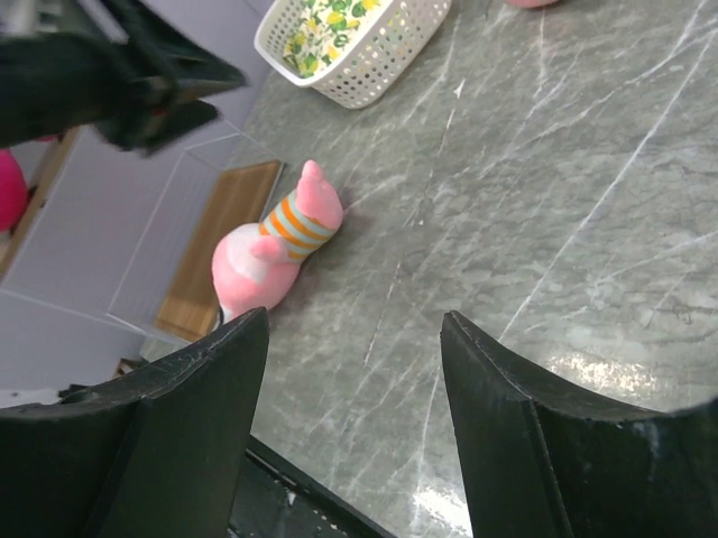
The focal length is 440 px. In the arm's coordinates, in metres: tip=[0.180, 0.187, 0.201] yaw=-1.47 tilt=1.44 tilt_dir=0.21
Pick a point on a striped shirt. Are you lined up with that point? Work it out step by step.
Striped shirt: pixel (297, 228)
Going straight down, the gripper lands at: (563, 415)
Error right in the image ≈ -0.204 m
Error up in the image ≈ 0.204 m
Image right, in the arm's axes = (cos(yaw), sin(yaw)) = (cos(-1.47), sin(-1.47)) = (0.101, -0.995)
Image up, in the arm's axes = (-sin(yaw), cos(yaw)) = (0.995, 0.101)
Move = error right * image right + error up * image up = -0.204 * (0.101, -0.995) + 0.204 * (0.995, 0.101) = (0.182, 0.224) m
Goal = tip + move = (0.180, 0.187) + (0.182, 0.224) = (0.362, 0.411) m
Distance to move = sqrt(0.182^2 + 0.224^2) = 0.289 m
Lined up (within 0.02 m)? 0.289 >= 0.02, so no
